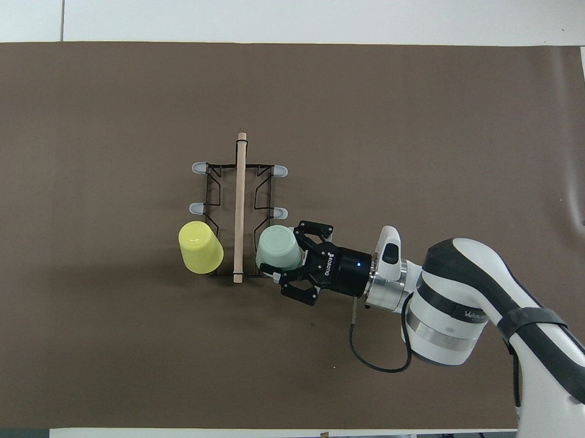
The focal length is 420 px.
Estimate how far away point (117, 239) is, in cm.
85.2
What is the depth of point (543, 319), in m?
0.442
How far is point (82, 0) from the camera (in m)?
0.915
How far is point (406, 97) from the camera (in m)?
0.887
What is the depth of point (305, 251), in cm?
69.7
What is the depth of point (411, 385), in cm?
81.7
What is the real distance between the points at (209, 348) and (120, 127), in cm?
49.3
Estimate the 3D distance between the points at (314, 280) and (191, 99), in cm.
47.0
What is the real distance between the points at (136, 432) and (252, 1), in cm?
93.0
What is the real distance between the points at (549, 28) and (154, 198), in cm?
93.3
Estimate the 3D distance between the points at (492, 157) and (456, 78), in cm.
18.4
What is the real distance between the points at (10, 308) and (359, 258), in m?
0.683
